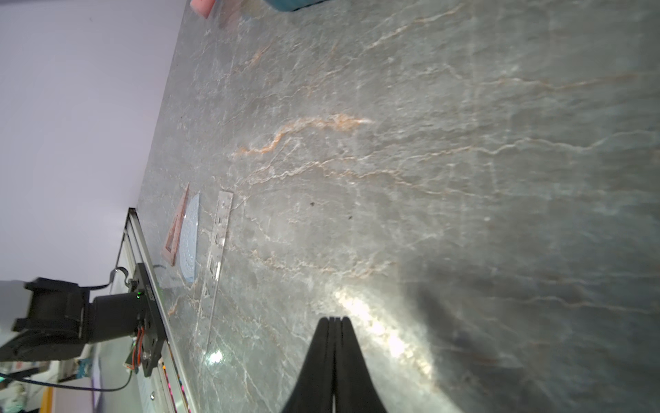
Depth estimate for pixel (235, 101), please.
[A] 13.4 cm
[B] 6.5 cm
[C] 57.6 cm
[D] 27.8 cm
Answer: D
Of the two, pixel (244, 131) and pixel (481, 27), which is closest to the camera?
[A] pixel (481, 27)
[B] pixel (244, 131)
Answer: A
Which has the lower depth value, pixel (182, 95) or pixel (418, 387)?
[A] pixel (182, 95)
[B] pixel (418, 387)
Answer: B
What's the depth of pixel (205, 184) in this frame?
[A] 62.0 cm
[B] 30.3 cm
Answer: B
How far from the camera would you say pixel (95, 58) is?
[A] 46.4 cm
[B] 78.8 cm
Answer: A
Find the real distance, not the image one, between pixel (481, 27) and pixel (244, 131).
[A] 44.0 cm
[B] 21.8 cm
Answer: B
How far is it from pixel (235, 101) over to pixel (95, 58)?
[A] 22.9 cm
[B] 43.4 cm
Answer: B
